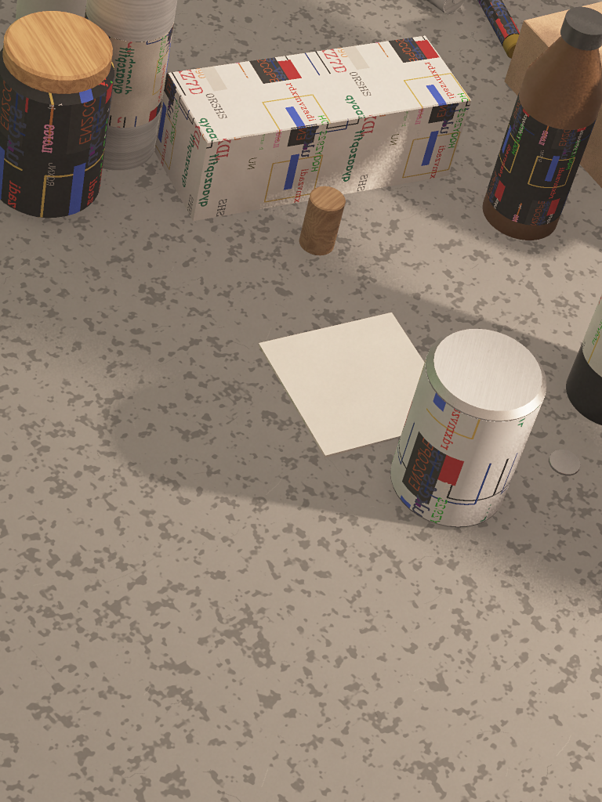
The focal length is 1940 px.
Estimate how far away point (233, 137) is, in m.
1.306
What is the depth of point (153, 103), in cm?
134.3
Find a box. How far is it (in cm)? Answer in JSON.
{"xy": [309, 125], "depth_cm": 132.8}
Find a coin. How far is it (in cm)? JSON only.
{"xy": [564, 462], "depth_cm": 125.8}
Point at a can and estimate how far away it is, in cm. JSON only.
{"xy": [467, 427], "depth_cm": 113.5}
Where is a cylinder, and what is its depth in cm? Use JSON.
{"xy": [322, 220], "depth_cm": 132.6}
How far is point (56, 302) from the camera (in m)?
1.278
